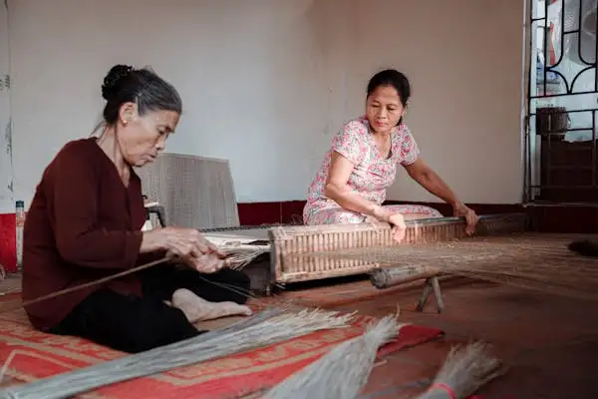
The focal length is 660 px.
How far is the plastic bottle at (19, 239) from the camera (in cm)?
362.3
